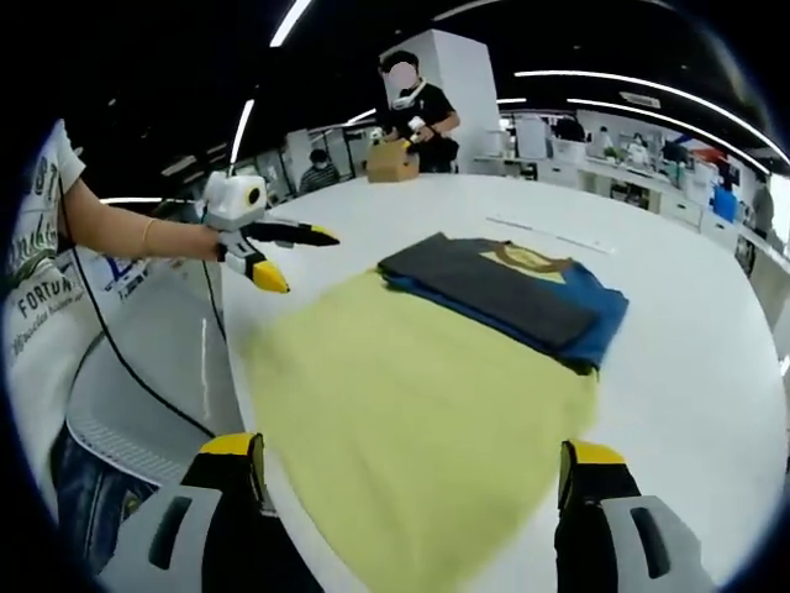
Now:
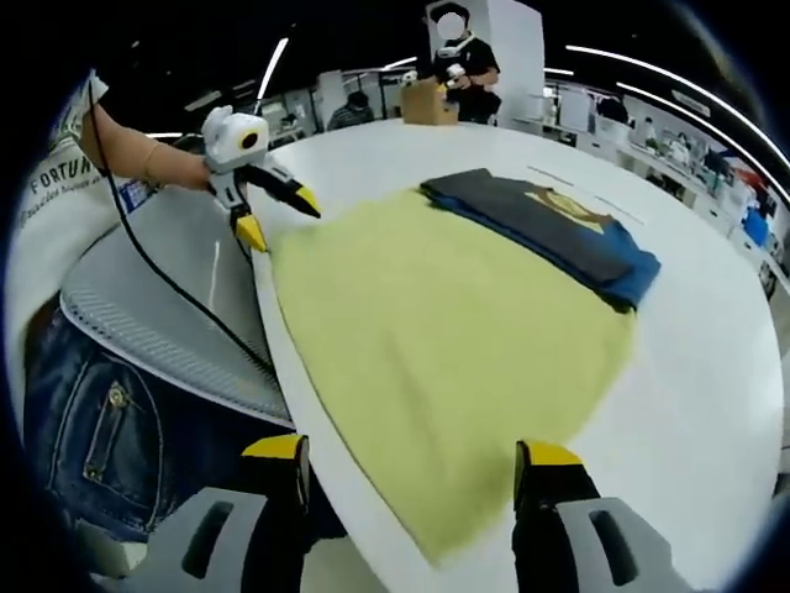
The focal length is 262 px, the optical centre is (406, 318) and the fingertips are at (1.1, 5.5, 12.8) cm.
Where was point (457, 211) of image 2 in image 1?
[413, 292]
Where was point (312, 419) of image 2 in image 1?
[293, 512]
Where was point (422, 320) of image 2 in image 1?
[381, 422]
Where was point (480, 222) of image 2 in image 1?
[436, 302]
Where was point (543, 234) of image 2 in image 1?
[499, 303]
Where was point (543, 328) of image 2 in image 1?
[497, 412]
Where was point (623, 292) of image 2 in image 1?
[585, 351]
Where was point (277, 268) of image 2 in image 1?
[249, 373]
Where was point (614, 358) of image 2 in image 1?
[576, 424]
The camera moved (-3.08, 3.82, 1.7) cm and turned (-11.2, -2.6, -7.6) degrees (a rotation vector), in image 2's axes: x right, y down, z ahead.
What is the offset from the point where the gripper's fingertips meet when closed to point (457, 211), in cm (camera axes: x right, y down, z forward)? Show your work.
Match in image 1: (413, 292)
Lens distortion: too large to triangulate
Depth ≈ 31.0 cm
Right of the camera ≈ 6.4 cm
Down from the camera ≈ -13.6 cm
Offset = (right, down, depth) - fingertips = (6.4, -13.6, 31.0) - (1.1, 5.5, 12.8) = (5.3, -19.1, 18.2) cm
Between the fingers? no
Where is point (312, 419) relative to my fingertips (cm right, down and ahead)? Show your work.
Match in image 1: (293, 512)
Lens distortion: too large to triangulate
Depth ≈ 14.8 cm
Right of the camera ≈ -5.9 cm
Down from the camera ≈ 6.3 cm
Offset = (right, down, depth) - fingertips = (-5.9, 6.3, 14.8) - (1.1, 5.5, 12.8) = (-7.0, 0.8, 2.0) cm
Between the fingers? no
